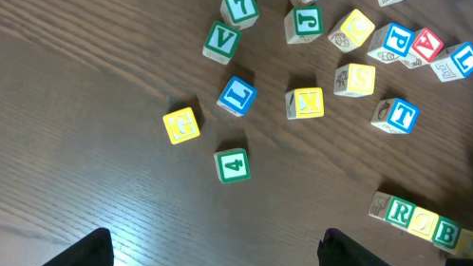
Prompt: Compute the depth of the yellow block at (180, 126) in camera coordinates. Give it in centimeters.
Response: roughly 30.9 cm

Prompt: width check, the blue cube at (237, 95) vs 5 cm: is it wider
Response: no

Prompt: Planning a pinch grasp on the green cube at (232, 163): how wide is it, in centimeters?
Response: roughly 3.2 cm

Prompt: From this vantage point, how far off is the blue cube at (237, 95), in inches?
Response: roughly 12.4 in

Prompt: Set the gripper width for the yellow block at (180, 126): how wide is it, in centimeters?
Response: roughly 3.0 cm

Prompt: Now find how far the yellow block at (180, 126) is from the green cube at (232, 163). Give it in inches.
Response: roughly 2.5 in

